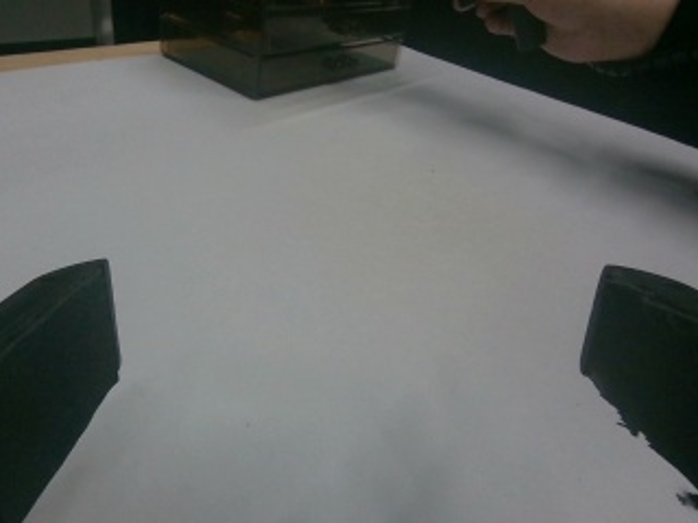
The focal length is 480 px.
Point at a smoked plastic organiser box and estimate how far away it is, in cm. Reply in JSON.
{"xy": [271, 46], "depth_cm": 38.9}
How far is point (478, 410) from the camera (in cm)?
18.5
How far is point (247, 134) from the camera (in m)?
0.352
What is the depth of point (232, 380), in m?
0.179
